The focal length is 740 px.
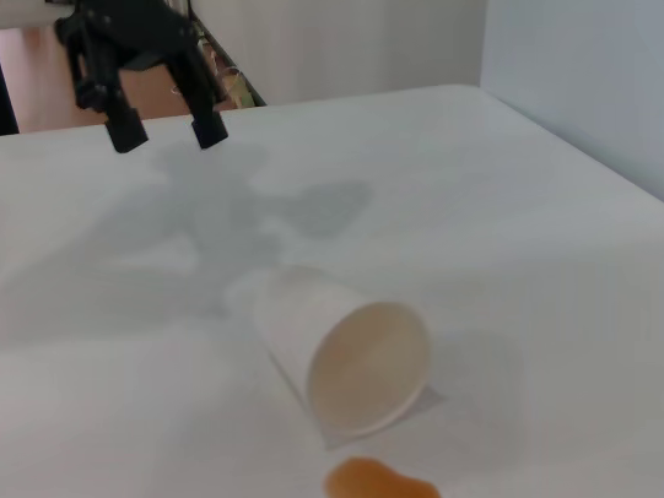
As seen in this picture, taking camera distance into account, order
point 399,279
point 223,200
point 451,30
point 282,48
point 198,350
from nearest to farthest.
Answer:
point 198,350
point 399,279
point 223,200
point 451,30
point 282,48

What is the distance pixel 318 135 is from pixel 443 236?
20.0cm

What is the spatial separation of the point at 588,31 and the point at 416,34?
56.7cm

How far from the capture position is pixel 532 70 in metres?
0.712

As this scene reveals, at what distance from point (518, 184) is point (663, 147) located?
0.365 ft

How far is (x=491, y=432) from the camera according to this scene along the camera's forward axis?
1.174 feet

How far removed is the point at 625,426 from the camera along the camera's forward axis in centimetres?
36.4

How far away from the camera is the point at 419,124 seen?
2.301ft

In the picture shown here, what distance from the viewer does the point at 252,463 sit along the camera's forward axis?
33.8 centimetres

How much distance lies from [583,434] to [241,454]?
0.163m

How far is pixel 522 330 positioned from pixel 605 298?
6.8 cm

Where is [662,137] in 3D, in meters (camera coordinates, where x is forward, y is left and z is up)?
(0.578, -0.254, 0.086)

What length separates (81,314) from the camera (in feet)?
1.422

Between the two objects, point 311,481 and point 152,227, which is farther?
point 152,227

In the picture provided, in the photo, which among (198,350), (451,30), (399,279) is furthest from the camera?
(451,30)

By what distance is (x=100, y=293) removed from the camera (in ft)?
1.484

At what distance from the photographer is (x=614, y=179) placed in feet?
1.981

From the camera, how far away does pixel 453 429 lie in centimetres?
35.9

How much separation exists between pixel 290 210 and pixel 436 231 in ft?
0.355

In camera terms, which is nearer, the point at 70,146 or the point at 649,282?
the point at 649,282

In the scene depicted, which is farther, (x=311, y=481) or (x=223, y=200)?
(x=223, y=200)

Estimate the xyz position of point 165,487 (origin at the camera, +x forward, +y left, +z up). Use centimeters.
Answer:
(32.5, 7.2, -10.4)

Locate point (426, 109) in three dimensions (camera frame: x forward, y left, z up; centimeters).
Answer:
(73.5, -9.3, 13.8)
